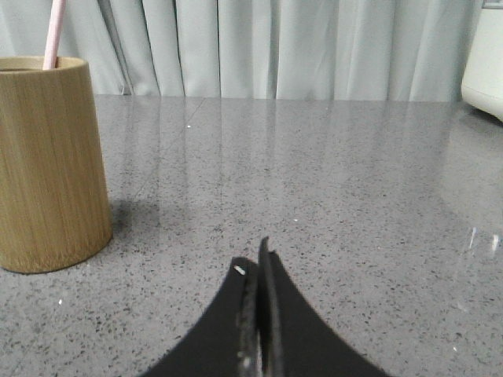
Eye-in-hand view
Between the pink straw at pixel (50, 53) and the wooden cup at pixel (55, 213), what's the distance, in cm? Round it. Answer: 11 cm
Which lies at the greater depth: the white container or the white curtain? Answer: the white curtain
